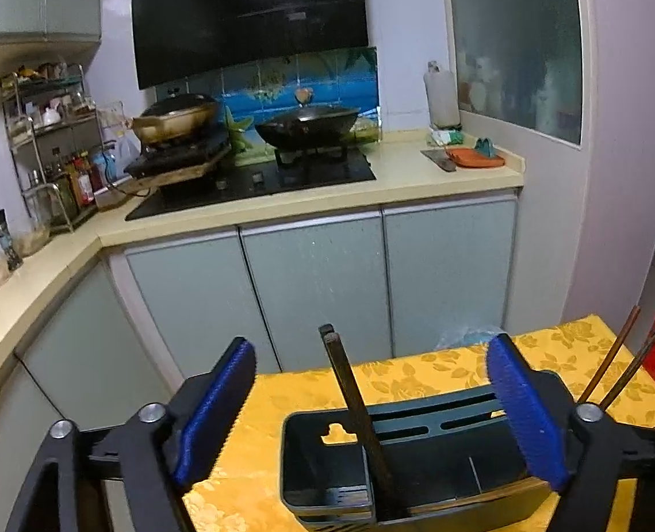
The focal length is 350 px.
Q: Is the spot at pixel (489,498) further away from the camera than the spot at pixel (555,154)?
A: No.
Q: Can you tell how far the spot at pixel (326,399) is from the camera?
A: About 17.6 inches.
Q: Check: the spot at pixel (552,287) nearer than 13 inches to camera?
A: No.
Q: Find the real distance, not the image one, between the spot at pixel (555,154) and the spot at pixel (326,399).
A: About 27.5 inches.
